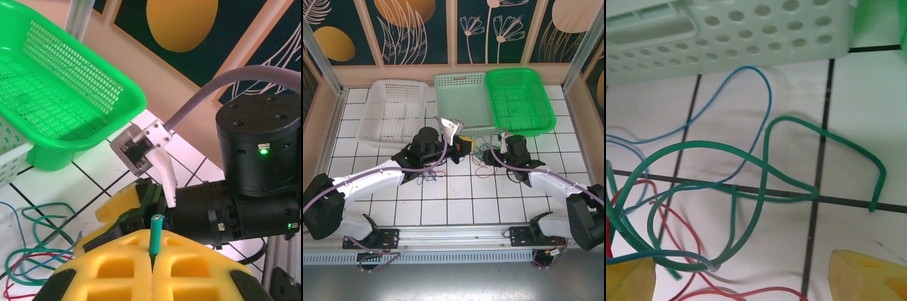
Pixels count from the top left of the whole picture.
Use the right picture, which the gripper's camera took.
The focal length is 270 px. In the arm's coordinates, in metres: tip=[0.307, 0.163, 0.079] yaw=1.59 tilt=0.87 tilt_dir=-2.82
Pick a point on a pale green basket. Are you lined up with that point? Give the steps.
Pale green basket: at (722, 27)
Where the gripper would land, going straight down: (782, 265)
Gap right in the picture ~ -0.014 m
Gap up in the picture ~ 0.129 m
Picture right, in the arm's axes = (cos(yaw), sin(yaw)) = (cos(1.59), sin(1.59)) = (-0.019, 1.000)
Picture up, in the arm's axes = (-sin(yaw), cos(yaw)) = (-1.000, -0.019)
Move = gap right * picture right + gap up * picture up = -0.014 * (-0.019, 1.000) + 0.129 * (-1.000, -0.019) = (-0.129, -0.016) m
Goal = tip + move = (0.307, 0.163) + (-0.129, -0.016) = (0.178, 0.147) m
Length of the move = sqrt((-0.129)**2 + (-0.016)**2) = 0.130 m
Lined up (within 0.02 m)? 0.130 >= 0.02, so no
